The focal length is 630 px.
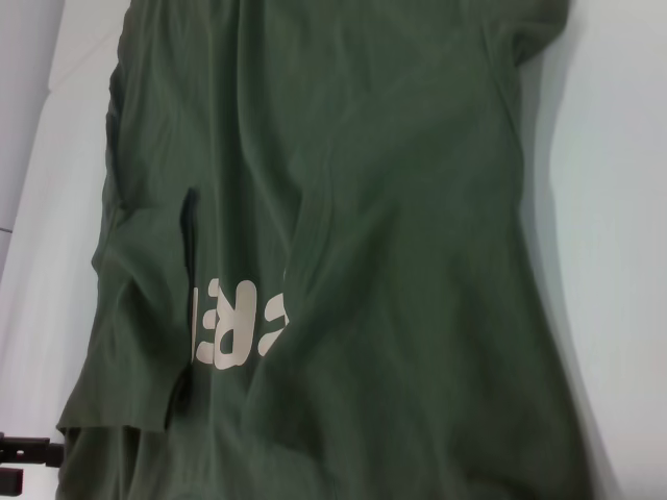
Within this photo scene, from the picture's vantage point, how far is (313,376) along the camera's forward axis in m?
0.285

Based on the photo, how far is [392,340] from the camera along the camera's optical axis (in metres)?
0.266

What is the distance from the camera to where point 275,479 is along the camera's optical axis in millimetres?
298

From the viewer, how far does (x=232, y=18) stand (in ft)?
1.510

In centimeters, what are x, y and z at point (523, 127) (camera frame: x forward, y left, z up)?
(25.3, -7.4, 5.0)

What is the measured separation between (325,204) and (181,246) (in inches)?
6.19

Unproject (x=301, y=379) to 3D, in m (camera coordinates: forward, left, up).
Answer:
(0.287, 0.017, -0.058)

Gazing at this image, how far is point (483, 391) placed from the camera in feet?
0.753

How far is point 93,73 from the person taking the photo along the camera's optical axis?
0.748 meters

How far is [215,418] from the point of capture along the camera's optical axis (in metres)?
0.345

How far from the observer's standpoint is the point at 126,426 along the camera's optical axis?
16.75 inches

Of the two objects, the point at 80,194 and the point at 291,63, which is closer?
the point at 291,63

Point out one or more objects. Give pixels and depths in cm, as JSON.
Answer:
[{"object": "shirt", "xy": [344, 260], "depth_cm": 29.5}]

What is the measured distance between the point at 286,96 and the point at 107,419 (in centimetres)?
25.0

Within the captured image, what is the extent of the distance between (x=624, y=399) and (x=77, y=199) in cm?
61.5

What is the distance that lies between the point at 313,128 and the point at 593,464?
22.8 cm

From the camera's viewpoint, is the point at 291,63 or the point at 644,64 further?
the point at 291,63
